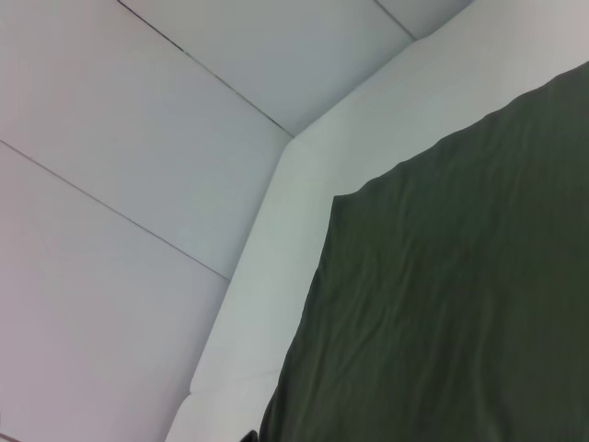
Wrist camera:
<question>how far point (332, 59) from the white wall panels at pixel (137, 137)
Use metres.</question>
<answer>0.379</answer>
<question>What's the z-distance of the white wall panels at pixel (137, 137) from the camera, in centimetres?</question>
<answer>100.1</answer>
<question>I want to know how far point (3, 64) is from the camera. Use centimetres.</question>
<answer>90.0</answer>
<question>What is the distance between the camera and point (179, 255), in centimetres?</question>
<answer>98.8</answer>
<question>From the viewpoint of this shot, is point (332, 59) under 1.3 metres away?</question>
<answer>Yes</answer>
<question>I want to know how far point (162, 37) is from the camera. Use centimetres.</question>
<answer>108.3</answer>
